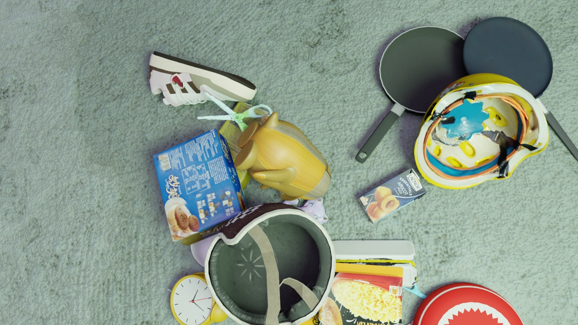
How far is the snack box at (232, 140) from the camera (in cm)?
96.2
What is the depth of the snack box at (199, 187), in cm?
88.3
